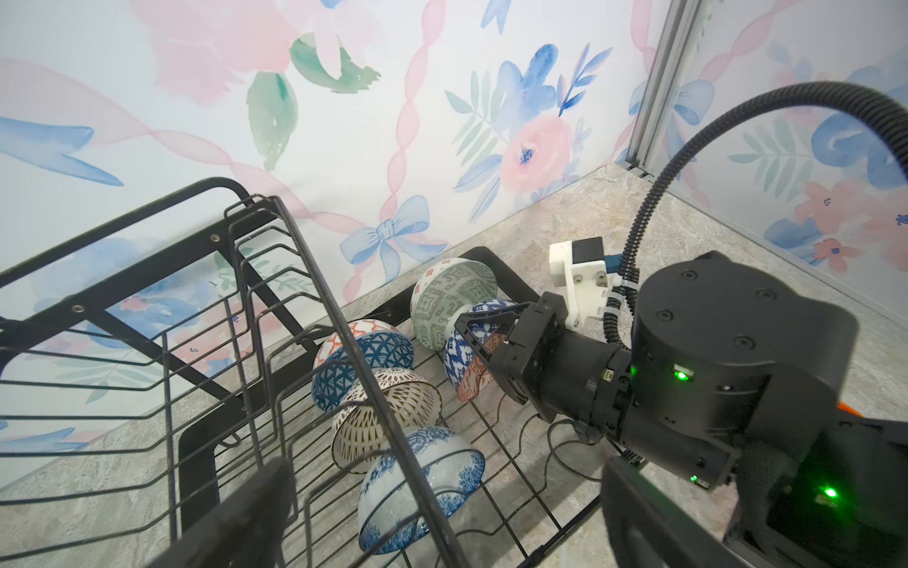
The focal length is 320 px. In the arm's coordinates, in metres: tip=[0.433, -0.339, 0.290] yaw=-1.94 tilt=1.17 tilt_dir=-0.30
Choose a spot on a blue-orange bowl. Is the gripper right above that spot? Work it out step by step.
Blue-orange bowl: at (466, 359)
Spot straight below the gripper: (488, 547)
Offset right in the picture ~ -0.006 m
Offset up in the picture ~ 0.126 m
Picture right, in the arm's axes = (cos(yaw), sin(yaw)) = (cos(-1.94), sin(-1.94)) = (-0.361, -0.933)
Picture up, in the arm's axes = (-sin(yaw), cos(yaw)) = (0.933, -0.361)
Move = offset right * picture right + offset up * picture up = -0.006 * (-0.361, -0.933) + 0.126 * (0.933, -0.361) = (0.120, -0.040) m
Target = tip + move = (0.433, -0.339) + (0.120, -0.040) = (0.553, -0.379) m
Distance to move = sqrt(0.120**2 + (-0.040)**2) = 0.126 m
Lined up (within 0.02 m)? 0.126 >= 0.02, so no
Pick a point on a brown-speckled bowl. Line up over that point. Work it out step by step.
Brown-speckled bowl: at (414, 404)
Spot straight below the gripper: (488, 547)
Offset right in the picture ~ -0.065 m
Offset up in the picture ~ 0.107 m
Picture right, in the arm's axes = (cos(yaw), sin(yaw)) = (cos(-1.94), sin(-1.94)) = (-0.361, -0.933)
Picture up, in the arm's axes = (-sin(yaw), cos(yaw)) = (0.933, -0.361)
Move = offset right * picture right + offset up * picture up = -0.065 * (-0.361, -0.933) + 0.107 * (0.933, -0.361) = (0.123, 0.022) m
Target = tip + move = (0.433, -0.339) + (0.123, 0.022) = (0.556, -0.317) m
Distance to move = sqrt(0.123**2 + 0.022**2) = 0.125 m
Lined up already (within 0.02 m)? 0.125 >= 0.02, so no
